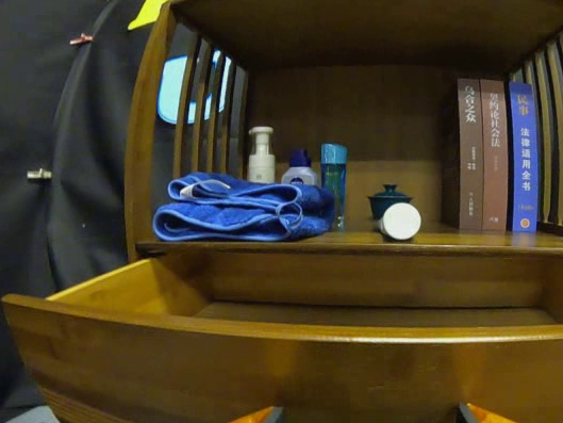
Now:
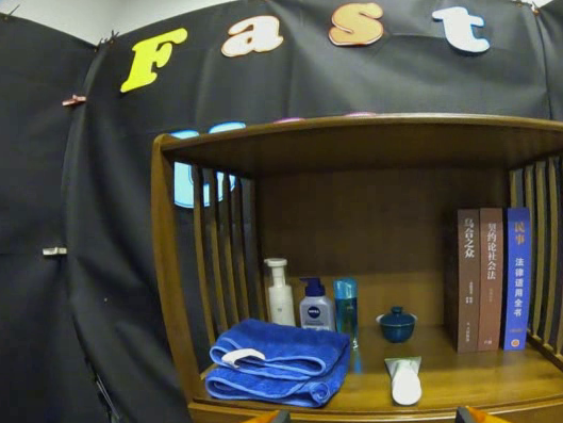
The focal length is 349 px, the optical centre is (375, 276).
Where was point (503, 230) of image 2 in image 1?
[506, 100]
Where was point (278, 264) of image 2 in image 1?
[263, 130]
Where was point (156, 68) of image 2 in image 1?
[165, 8]
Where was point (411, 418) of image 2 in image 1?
[405, 249]
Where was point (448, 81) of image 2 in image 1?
hidden
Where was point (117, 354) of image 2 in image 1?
hidden
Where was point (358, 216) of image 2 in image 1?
[352, 106]
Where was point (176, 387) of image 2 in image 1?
hidden
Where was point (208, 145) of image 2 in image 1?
out of view
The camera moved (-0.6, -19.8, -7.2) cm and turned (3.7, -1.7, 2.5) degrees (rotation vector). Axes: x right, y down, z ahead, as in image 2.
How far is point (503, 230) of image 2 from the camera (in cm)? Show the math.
Match in image 1: (506, 100)
Lens distortion: too large to triangulate
Depth: about 52.9 cm
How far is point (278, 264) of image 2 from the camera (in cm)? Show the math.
Match in image 1: (263, 130)
Lens distortion: too large to triangulate
Depth: about 58.7 cm
